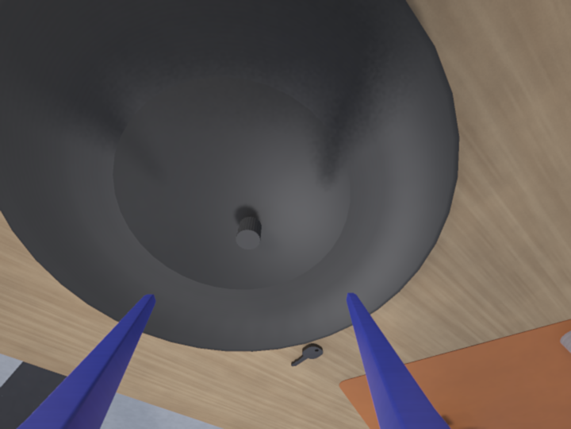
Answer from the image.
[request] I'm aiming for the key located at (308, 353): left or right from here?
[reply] right
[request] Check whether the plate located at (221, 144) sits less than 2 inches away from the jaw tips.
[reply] no
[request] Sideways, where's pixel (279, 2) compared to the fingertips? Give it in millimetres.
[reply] right 15 millimetres
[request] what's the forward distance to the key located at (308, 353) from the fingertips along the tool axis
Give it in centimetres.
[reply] 6.5 centimetres
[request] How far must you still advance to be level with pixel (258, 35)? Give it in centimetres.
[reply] 5.6 centimetres
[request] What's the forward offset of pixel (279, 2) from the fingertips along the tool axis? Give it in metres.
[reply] 0.051 metres
